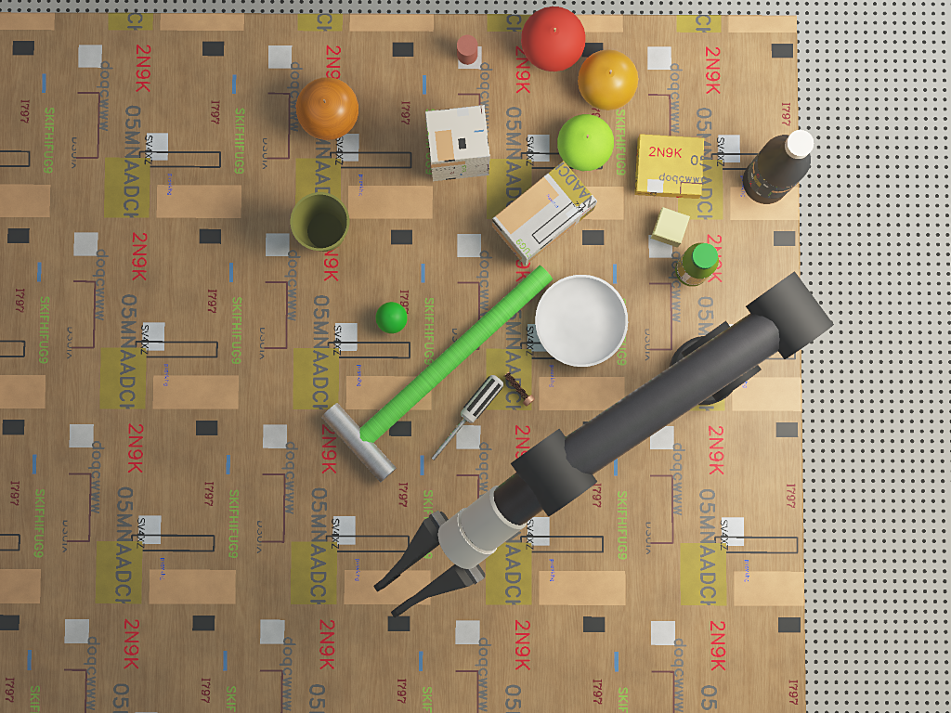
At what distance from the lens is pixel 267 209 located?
2.188m

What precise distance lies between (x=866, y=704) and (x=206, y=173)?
1.383 m

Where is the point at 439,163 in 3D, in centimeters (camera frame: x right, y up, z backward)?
(-4.3, 23.3, -208.4)

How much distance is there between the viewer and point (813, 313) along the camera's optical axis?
1.802 meters

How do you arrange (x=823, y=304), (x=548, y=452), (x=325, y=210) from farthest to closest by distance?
(x=823, y=304), (x=325, y=210), (x=548, y=452)

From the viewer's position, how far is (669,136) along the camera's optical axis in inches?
85.40

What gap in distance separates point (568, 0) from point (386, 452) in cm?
104.3

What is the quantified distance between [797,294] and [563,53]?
51.3 centimetres

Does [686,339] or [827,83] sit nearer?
[686,339]

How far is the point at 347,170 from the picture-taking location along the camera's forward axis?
2193mm

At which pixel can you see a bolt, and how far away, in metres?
(519, 390), 2.158 metres

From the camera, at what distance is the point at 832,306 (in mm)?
2828

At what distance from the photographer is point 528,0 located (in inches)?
113.07

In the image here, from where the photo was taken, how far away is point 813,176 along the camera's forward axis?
2847mm

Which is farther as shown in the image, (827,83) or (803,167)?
(827,83)

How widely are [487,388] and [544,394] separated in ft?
0.250

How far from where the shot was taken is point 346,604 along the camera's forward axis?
2145 mm

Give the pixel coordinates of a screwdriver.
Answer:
(475,407)

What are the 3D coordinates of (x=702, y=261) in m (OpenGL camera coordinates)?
(0.272, 0.114, -2.059)
